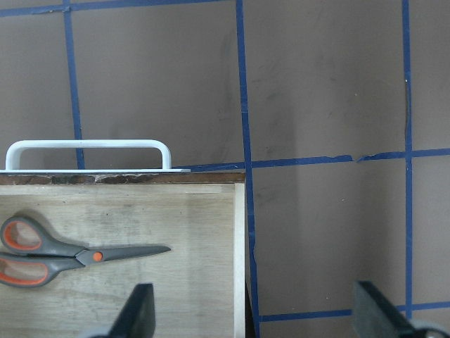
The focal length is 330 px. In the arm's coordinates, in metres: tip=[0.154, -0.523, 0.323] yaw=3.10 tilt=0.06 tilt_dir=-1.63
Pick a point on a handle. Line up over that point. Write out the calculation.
Handle: pixel (16, 149)
Going straight down, the gripper lands at: (238, 220)
Gap right in the image ≈ -0.226 m
Gap up in the image ≈ 0.077 m
Image right, in the arm's axes = (cos(yaw), sin(yaw)) = (cos(3.10), sin(3.10)) = (-0.999, 0.042)
Image up, in the arm's axes = (-sin(yaw), cos(yaw)) = (-0.042, -0.999)
Move = gap right * image right + gap up * image up = -0.226 * (-0.999, 0.042) + 0.077 * (-0.042, -0.999) = (0.223, -0.086) m
Target = tip + move = (0.154, -0.523) + (0.223, -0.086) = (0.377, -0.609) m
Distance to move = sqrt(0.223^2 + (-0.086)^2) = 0.239 m
Lined up to begin with (within 0.02 m)? 0.239 >= 0.02, so no
